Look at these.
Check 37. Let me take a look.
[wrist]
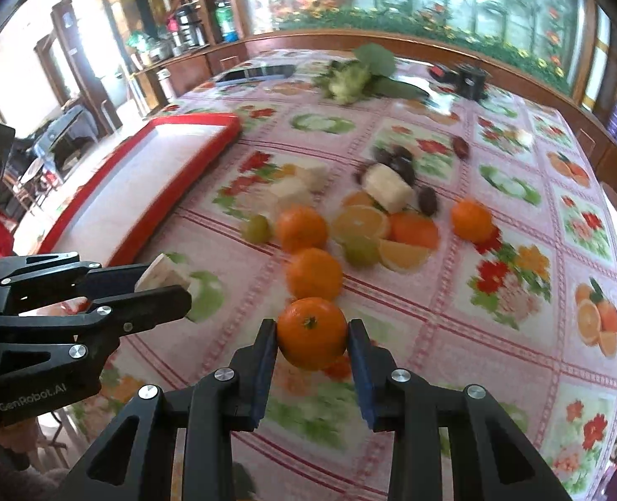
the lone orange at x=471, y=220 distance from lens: 0.165 metres
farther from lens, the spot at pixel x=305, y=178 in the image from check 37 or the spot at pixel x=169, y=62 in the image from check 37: the spot at pixel x=169, y=62 in the image from check 37
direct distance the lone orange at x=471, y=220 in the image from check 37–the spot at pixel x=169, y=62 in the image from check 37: 1.835 metres
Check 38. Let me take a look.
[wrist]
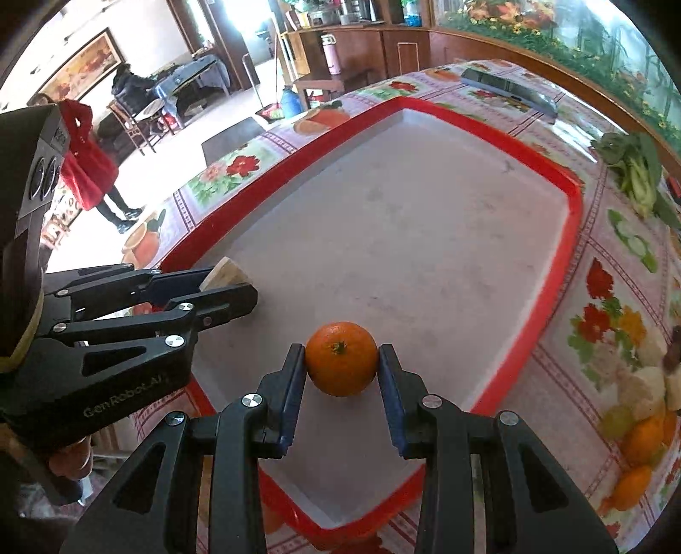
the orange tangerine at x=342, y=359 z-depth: 0.103 metres
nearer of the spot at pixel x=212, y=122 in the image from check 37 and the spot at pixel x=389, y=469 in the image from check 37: the spot at pixel x=389, y=469 in the image from check 37
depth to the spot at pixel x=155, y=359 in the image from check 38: 0.067 metres
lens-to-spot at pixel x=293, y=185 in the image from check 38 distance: 0.203 metres
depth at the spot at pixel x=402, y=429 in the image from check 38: 0.069 metres
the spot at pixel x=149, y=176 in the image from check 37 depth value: 0.281 metres
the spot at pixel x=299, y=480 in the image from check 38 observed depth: 0.109 metres
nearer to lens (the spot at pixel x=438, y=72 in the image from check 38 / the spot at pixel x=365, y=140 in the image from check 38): the spot at pixel x=365, y=140 in the image from check 38
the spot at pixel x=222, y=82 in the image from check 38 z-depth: 2.595 metres
